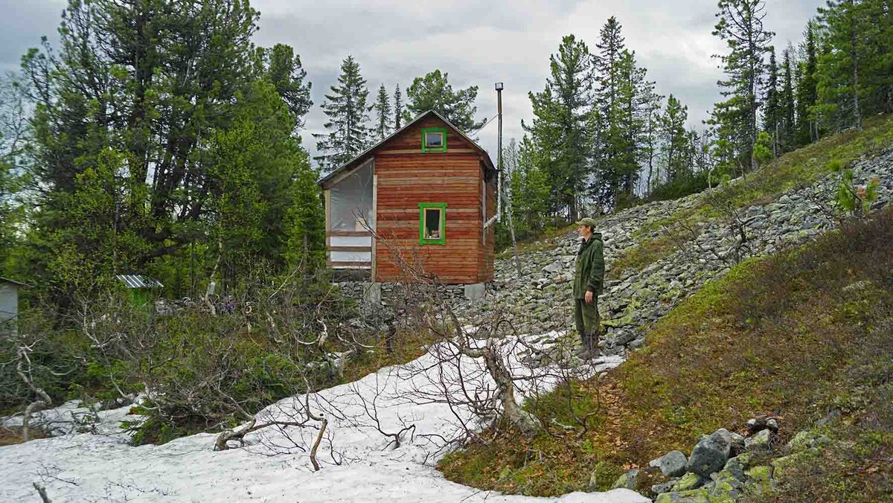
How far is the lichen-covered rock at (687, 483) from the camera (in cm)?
466.4
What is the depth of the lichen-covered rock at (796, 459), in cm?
421.5
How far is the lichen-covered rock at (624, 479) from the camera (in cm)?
511.7
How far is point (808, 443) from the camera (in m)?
4.457
